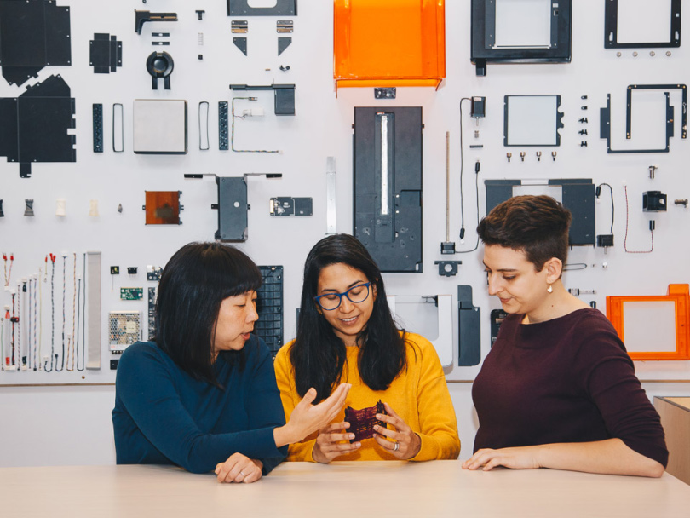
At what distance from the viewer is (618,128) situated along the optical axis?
3.53m

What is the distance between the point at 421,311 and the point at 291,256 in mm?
834

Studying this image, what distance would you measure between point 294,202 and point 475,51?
4.48 ft

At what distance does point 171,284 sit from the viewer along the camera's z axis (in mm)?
1691

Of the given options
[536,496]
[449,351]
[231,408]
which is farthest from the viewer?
[449,351]

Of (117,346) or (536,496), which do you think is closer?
(536,496)

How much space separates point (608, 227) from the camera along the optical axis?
3.54m

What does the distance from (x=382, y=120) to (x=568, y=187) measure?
115 cm

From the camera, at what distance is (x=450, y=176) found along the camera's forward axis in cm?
352

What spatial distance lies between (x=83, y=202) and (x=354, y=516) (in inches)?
114

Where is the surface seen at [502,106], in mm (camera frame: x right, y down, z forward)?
(930, -905, 3521)

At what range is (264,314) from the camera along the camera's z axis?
3467 mm

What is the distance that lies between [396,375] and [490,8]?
2.42 metres

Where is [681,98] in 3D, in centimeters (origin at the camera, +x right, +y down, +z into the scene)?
(199, -95, 352)

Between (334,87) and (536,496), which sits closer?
(536,496)

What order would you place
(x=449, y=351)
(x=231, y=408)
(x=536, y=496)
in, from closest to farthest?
(x=536, y=496)
(x=231, y=408)
(x=449, y=351)

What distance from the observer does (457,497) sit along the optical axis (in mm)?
1391

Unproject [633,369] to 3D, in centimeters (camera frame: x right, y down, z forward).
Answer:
(76, 29, 157)

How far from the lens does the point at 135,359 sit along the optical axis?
1633 mm

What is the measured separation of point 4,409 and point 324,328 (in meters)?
2.46

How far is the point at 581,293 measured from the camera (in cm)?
352

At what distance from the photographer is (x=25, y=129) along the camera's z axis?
3.52 meters

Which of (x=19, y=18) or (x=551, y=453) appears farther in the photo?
(x=19, y=18)
